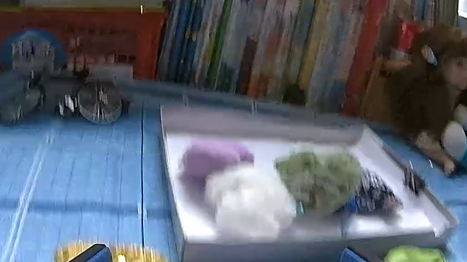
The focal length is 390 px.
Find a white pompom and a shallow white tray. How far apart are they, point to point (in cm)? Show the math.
White pompom: pixel (250, 199), depth ≈ 32.9 cm
Shallow white tray: pixel (412, 238), depth ≈ 34.3 cm
Difference across the image ≈ 16.9 cm
Depth difference = 34.3 - 32.9 = 1.4 cm
Distance = √(difference across the image² + depth difference²) = √(16.9² + 1.4²) = 17.0 cm
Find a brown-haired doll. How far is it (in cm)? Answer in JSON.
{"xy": [437, 78], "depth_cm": 57.8}
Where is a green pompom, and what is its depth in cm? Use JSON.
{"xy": [319, 178], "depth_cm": 36.1}
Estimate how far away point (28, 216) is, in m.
0.298
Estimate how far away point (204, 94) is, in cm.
57.4
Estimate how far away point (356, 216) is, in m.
0.389
